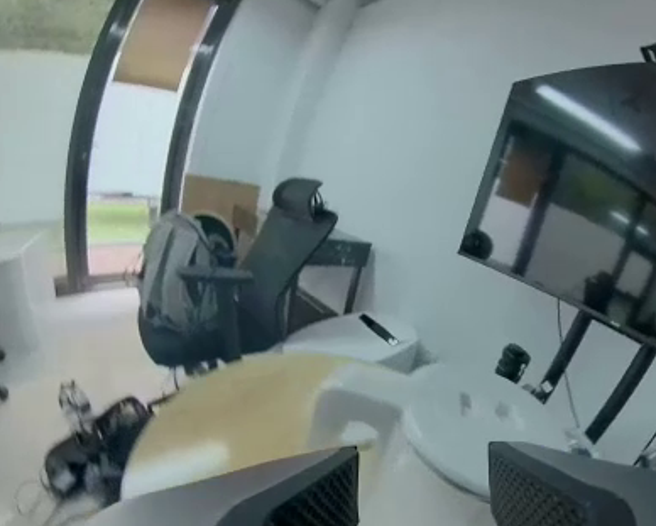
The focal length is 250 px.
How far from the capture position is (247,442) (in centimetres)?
33.1

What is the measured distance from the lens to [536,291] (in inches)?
30.22

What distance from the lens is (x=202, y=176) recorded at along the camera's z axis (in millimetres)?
2049

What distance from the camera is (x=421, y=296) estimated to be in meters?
1.212

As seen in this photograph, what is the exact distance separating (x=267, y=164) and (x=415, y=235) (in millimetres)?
1478

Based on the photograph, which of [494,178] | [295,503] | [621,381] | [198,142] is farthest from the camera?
[198,142]

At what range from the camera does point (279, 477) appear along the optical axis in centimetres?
7.3

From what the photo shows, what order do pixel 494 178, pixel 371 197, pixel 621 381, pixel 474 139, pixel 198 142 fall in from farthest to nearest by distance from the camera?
pixel 198 142 > pixel 371 197 > pixel 474 139 > pixel 494 178 > pixel 621 381

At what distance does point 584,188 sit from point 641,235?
196 mm

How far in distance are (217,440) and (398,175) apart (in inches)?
54.26

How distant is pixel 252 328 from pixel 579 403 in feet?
4.661

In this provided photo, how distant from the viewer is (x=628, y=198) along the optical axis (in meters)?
0.314

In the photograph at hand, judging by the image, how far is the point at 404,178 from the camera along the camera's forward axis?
1.322 m

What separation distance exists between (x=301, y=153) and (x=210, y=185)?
0.749 metres

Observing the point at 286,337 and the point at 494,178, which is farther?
the point at 286,337

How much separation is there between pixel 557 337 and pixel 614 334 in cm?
22.7

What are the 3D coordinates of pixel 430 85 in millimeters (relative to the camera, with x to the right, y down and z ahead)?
(475, -991, 1214)

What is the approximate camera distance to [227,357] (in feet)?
2.888

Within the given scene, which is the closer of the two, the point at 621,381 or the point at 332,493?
the point at 332,493

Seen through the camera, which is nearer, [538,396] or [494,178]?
[538,396]

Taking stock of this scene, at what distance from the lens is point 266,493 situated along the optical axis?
0.063 meters

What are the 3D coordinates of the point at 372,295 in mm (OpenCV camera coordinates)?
(257, 187, 1487)

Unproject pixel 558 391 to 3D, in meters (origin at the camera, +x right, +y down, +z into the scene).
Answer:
(0.864, 0.483, 0.627)
